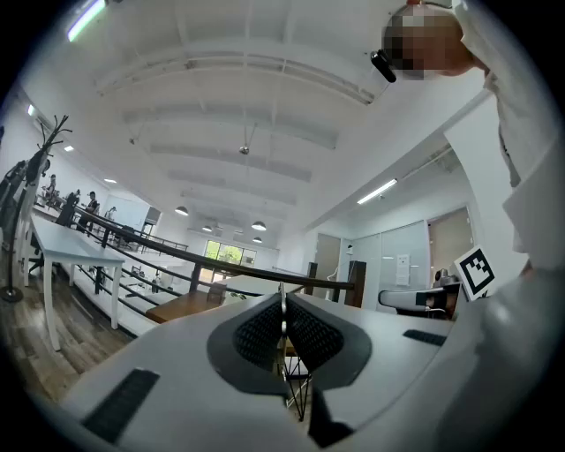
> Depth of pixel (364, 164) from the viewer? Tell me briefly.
Looks like 5.0 feet.
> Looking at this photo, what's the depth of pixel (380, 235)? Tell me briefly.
About 10.4 feet.
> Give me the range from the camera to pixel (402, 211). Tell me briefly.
Roughly 8.3 feet from the viewpoint.
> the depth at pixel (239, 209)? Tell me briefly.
About 19.9 feet from the camera.
